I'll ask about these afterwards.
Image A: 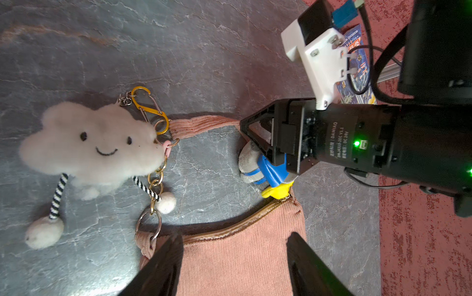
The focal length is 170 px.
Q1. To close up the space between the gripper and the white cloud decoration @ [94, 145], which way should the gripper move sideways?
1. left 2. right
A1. 1

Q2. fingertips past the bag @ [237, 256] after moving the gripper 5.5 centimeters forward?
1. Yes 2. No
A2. 2

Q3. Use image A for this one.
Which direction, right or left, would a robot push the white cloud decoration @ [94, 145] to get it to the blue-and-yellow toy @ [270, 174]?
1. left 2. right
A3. 2

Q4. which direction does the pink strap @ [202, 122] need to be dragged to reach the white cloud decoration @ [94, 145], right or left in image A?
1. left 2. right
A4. 1

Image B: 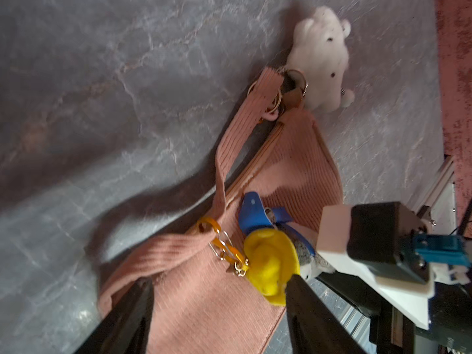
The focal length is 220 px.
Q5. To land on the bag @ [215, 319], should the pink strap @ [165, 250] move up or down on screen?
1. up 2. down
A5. 2

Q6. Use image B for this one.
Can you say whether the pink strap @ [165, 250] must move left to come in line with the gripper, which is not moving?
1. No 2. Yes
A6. 1

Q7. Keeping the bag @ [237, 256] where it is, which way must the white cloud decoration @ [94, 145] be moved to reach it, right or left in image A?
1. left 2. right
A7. 2

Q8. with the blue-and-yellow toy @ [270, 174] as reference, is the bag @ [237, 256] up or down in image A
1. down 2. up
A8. 1

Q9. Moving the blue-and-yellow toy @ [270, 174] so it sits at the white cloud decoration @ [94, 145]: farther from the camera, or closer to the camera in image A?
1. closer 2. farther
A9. 1

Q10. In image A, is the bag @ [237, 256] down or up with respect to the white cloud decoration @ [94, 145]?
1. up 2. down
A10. 2

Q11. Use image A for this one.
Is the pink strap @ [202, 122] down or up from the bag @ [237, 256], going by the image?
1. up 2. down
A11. 1

